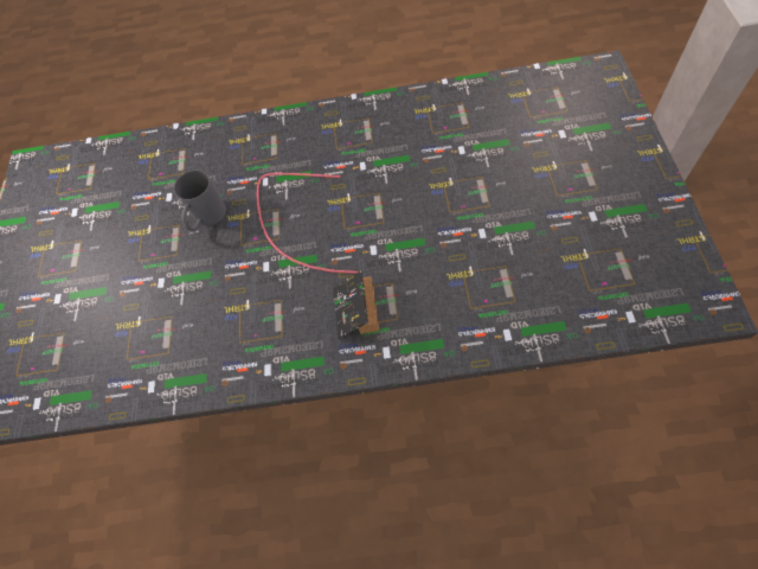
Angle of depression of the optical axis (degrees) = 62
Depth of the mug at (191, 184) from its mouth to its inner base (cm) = 9.6
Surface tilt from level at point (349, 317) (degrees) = 41
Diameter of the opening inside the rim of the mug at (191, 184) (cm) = 7.4
